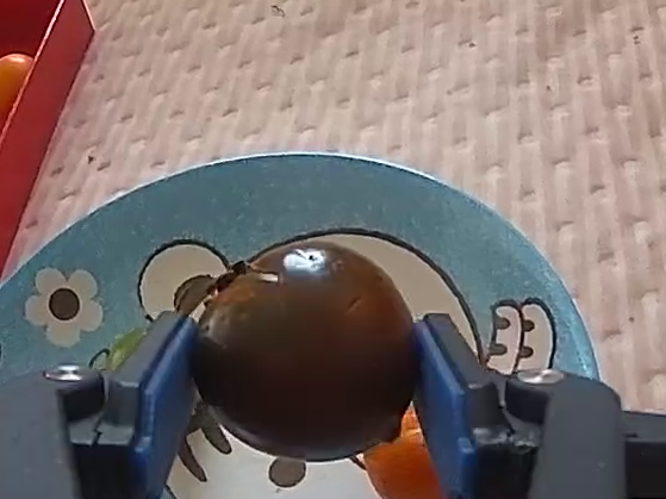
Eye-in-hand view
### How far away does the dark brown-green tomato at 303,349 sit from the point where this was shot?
12.6 centimetres

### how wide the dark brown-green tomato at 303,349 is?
3.3 centimetres

